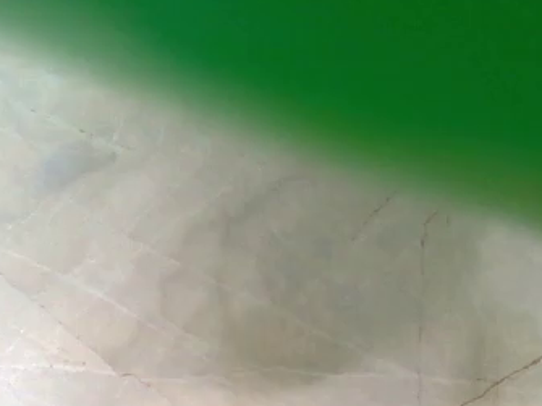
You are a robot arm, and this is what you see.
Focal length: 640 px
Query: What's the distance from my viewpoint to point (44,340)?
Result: 11.5 centimeters
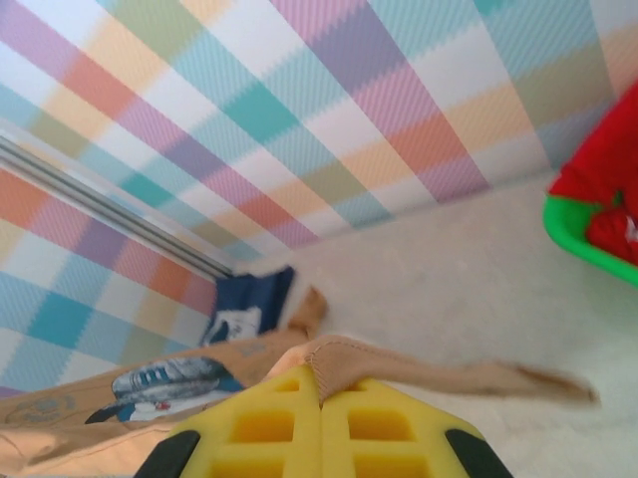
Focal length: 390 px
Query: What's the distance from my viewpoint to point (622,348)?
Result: 40.1 centimeters
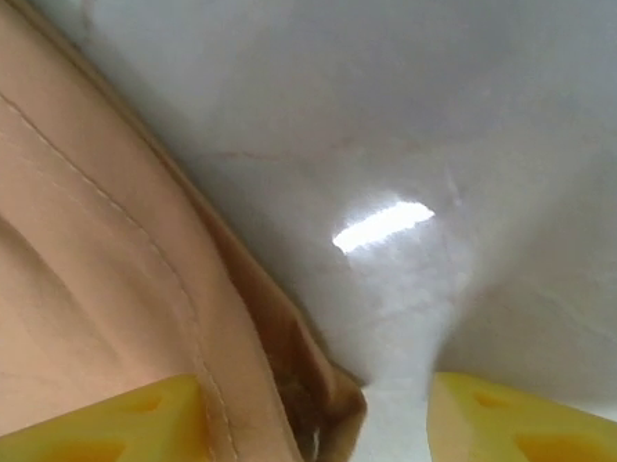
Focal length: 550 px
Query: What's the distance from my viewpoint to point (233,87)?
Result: 7.0 centimeters
